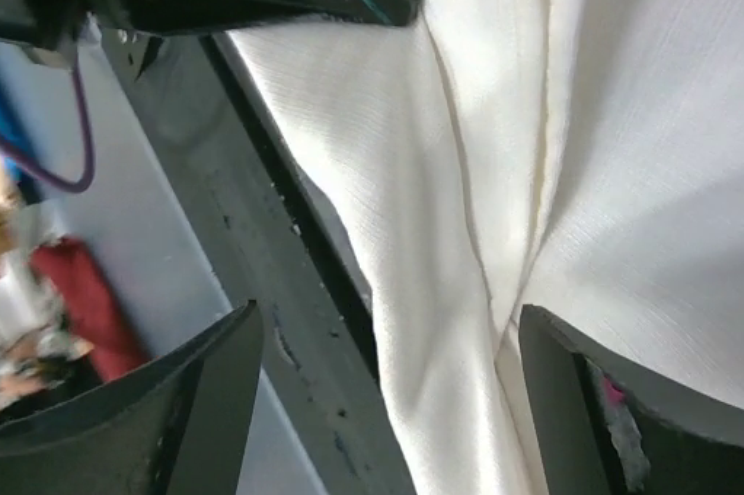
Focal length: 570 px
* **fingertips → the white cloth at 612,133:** 0.074 m
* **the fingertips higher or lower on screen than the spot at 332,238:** lower
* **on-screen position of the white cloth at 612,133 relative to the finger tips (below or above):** above
